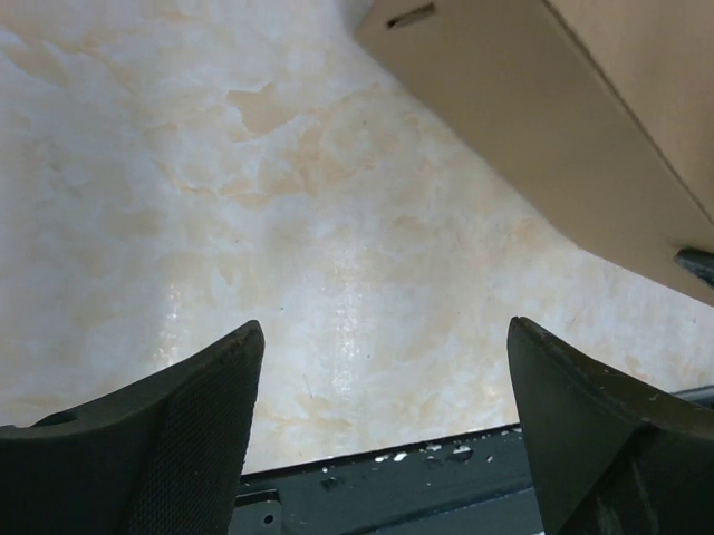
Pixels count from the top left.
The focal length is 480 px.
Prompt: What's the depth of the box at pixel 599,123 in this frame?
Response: About 7.5 in.

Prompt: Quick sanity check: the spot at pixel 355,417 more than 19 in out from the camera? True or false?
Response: False.

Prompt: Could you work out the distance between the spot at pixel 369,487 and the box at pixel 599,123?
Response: About 12.2 in.

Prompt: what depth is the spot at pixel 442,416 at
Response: About 15.6 in.

